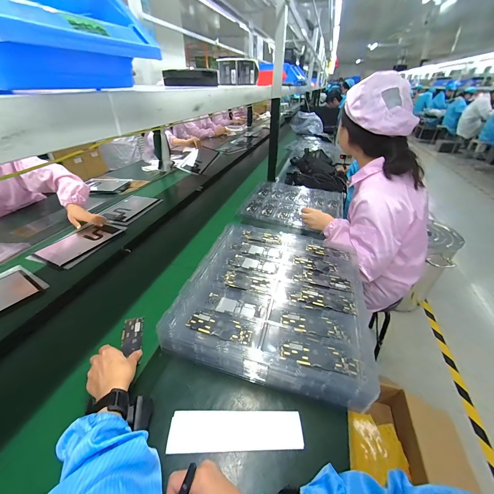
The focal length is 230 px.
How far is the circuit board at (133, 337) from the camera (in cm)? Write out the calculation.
Endpoints: (131, 319), (128, 356)
Real span ≈ 8.7 cm
Span in pixels = √((131 − 128)² + (356 − 319)²) = 37 px
Depth = focal length × real span / span in pixels = 230 × 8.7 / 37 = 54.1 cm
